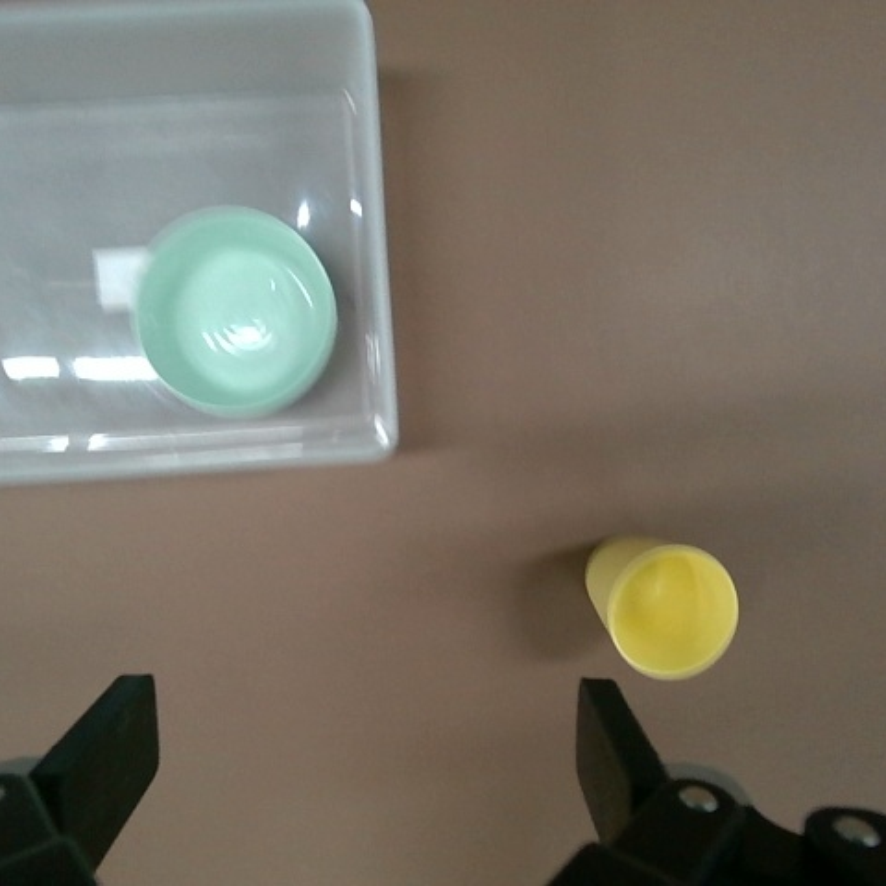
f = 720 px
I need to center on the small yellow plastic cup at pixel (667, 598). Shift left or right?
Pretty sure it's right.
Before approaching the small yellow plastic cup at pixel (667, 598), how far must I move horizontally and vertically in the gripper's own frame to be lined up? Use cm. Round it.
The gripper should go 18 centimeters right and 6 centimeters down.
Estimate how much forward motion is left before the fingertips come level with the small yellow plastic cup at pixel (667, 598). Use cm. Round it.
Around 30 centimeters forward.
